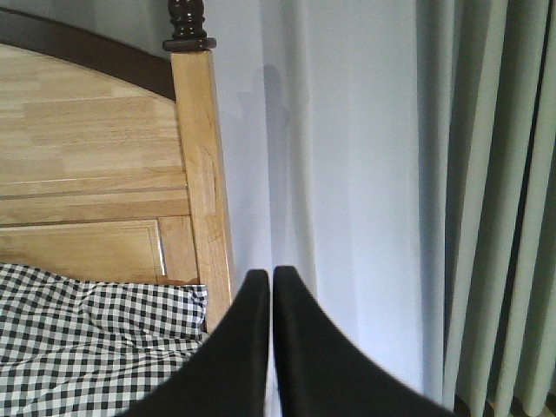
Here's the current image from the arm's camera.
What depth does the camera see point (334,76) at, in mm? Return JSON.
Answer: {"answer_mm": 843}
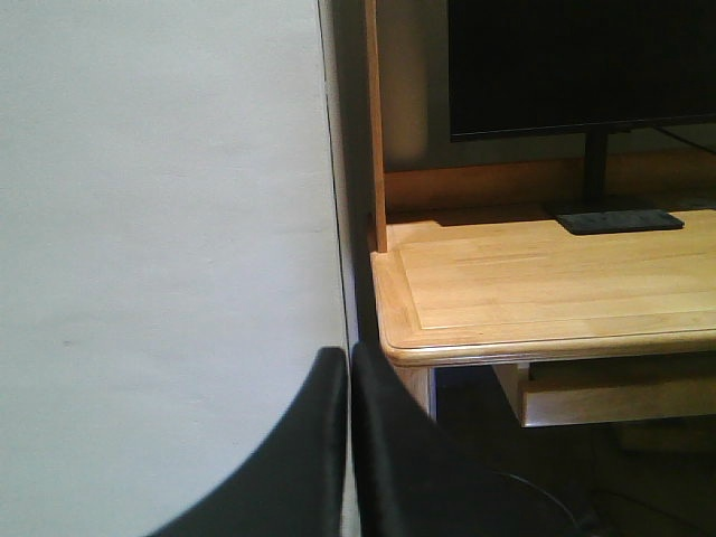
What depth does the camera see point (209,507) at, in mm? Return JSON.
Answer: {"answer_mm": 65}
